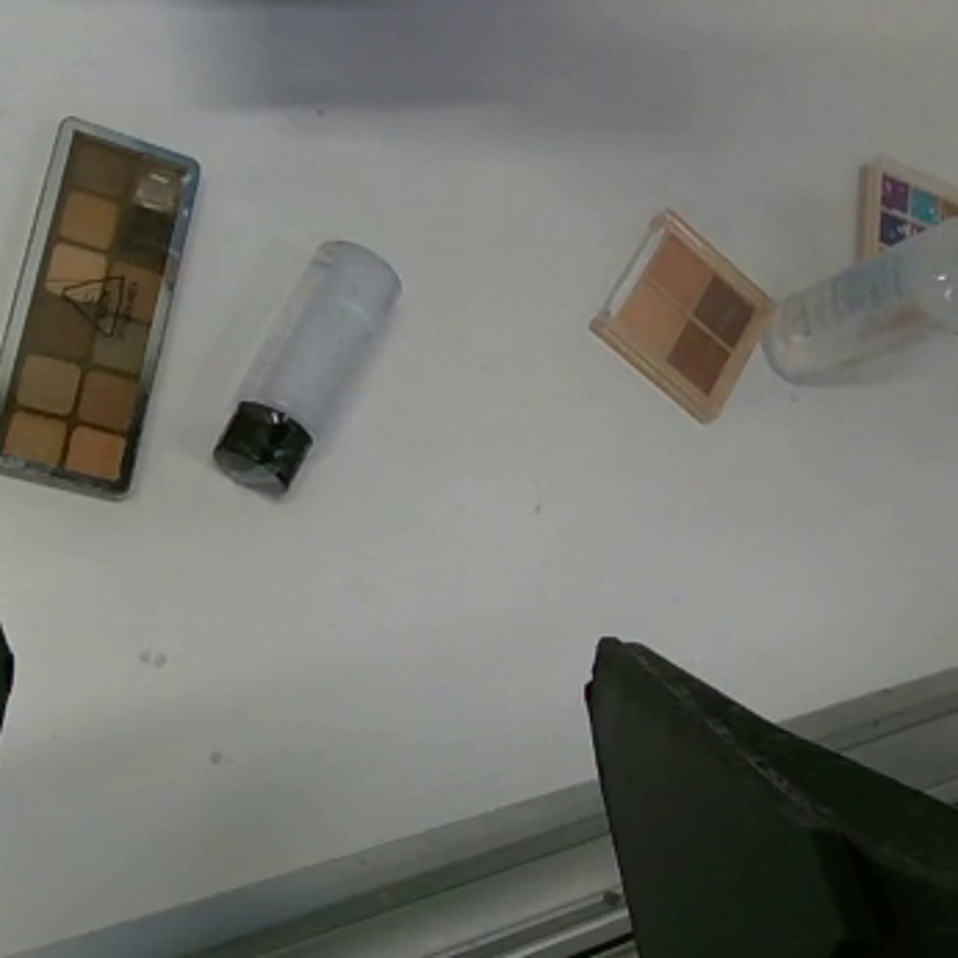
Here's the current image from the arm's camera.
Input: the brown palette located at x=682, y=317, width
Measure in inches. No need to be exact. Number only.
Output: 3
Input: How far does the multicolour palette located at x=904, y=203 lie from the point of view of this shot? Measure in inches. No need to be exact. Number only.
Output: 21
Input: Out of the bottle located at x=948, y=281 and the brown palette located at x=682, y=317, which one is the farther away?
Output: brown palette
